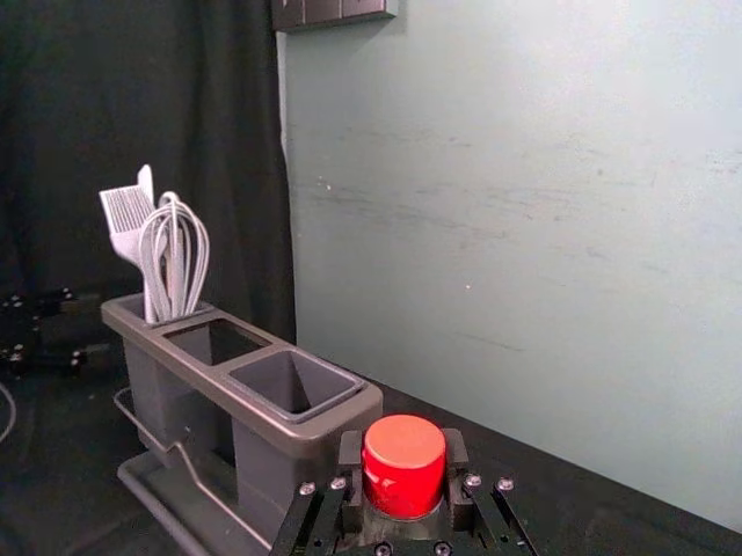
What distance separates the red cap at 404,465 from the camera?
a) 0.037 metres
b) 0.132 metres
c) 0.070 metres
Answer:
b
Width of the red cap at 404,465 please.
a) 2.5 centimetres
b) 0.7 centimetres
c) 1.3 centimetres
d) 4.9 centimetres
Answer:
a
